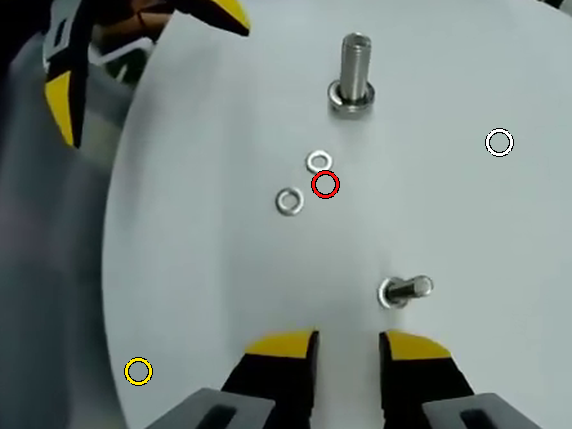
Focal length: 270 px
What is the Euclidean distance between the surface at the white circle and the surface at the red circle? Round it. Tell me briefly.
About 6 inches, straight-line.
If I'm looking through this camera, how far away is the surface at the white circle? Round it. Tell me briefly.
Depth: 7 inches.
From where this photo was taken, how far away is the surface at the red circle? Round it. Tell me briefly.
7 inches.
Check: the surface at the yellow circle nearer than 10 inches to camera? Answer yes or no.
yes
